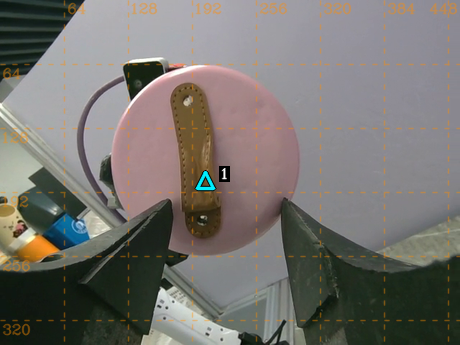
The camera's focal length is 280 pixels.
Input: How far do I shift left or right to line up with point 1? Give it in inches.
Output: left 0.4 in
